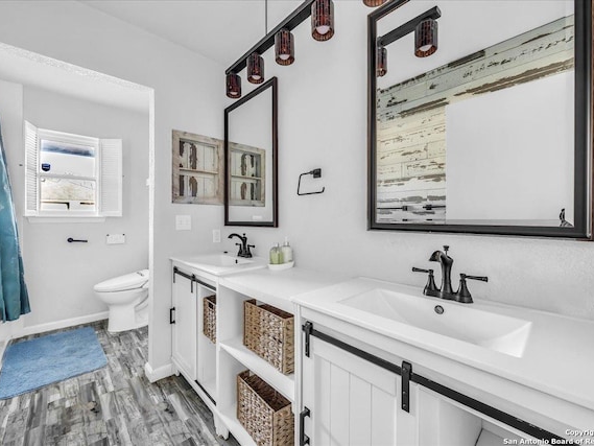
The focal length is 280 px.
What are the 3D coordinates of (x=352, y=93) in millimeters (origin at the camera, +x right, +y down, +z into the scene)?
(295, -691, 1489)

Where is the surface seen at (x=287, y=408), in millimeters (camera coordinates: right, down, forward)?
(-43, 840, 1253)

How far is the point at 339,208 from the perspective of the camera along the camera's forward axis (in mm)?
1556

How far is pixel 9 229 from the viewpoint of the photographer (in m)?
2.18

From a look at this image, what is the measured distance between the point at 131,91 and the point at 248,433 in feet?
10.3

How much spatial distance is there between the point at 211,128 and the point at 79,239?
79.6 inches

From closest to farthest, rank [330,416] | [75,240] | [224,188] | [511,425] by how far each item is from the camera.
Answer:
[511,425], [330,416], [224,188], [75,240]

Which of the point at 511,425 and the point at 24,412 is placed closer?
the point at 511,425

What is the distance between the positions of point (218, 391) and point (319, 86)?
6.01 feet

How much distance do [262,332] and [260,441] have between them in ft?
1.63

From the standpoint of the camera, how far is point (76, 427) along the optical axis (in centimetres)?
157

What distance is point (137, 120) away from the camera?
11.0ft

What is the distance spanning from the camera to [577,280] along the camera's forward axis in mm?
892

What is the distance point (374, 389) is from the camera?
815 millimetres

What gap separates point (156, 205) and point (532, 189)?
2152 mm

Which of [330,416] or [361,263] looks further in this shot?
[361,263]

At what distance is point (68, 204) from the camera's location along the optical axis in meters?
3.01

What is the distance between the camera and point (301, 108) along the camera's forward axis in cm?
177

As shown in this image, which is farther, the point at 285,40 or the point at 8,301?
the point at 8,301

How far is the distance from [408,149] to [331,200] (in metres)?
0.49

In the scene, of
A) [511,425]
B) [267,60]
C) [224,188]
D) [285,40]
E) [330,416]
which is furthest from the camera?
[224,188]

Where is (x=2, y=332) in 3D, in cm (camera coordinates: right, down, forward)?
(-245, 91, 224)

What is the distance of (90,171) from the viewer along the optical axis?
315cm
